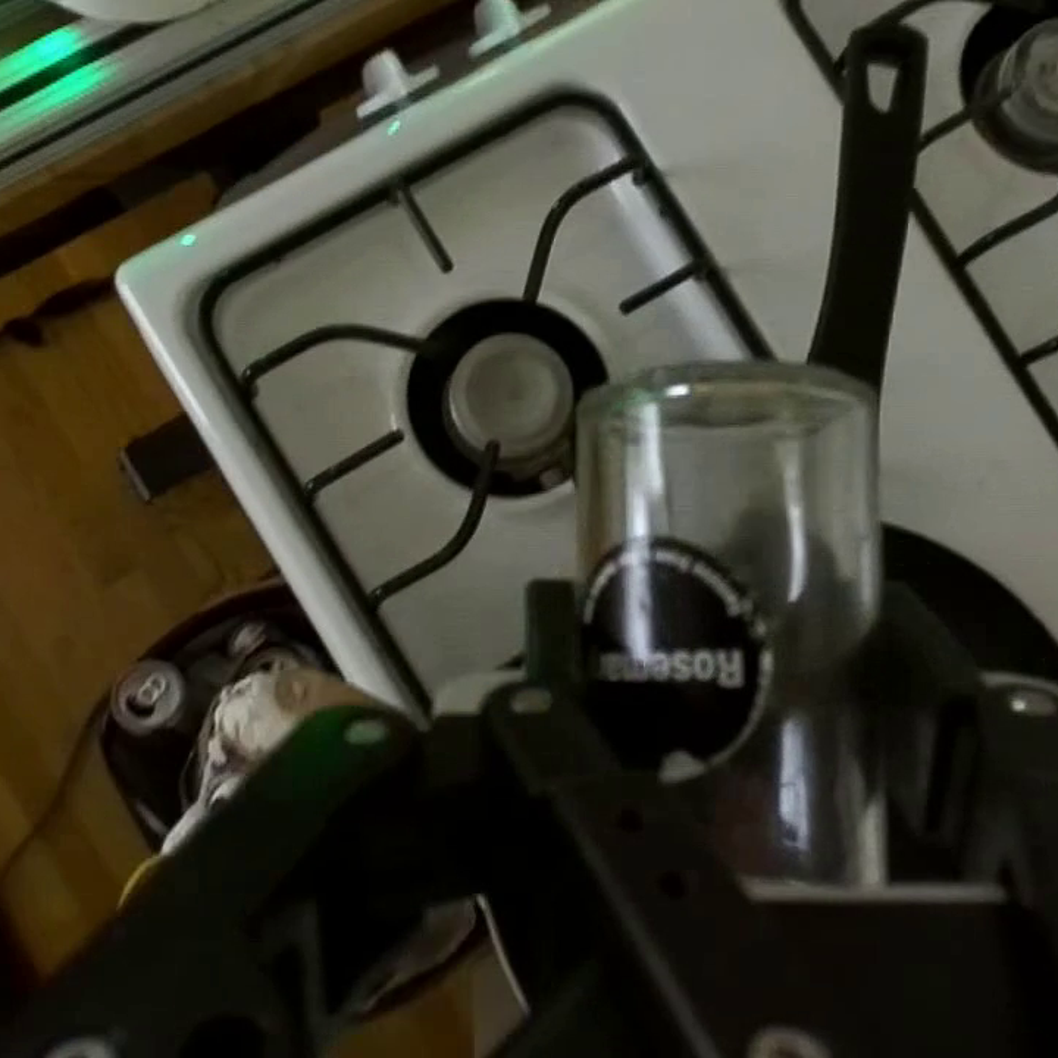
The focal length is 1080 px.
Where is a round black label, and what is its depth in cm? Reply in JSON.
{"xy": [676, 648], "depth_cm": 14.4}
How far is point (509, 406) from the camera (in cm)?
51.6
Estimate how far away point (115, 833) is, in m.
1.38
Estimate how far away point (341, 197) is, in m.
0.51
